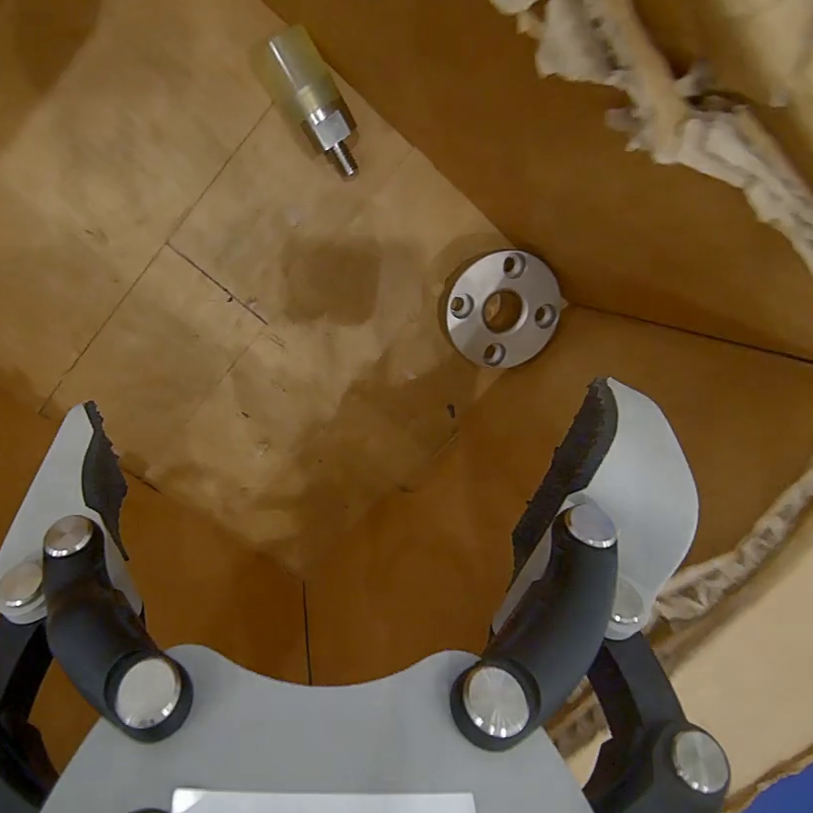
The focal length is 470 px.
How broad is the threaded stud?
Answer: Maybe 2.3 centimeters.
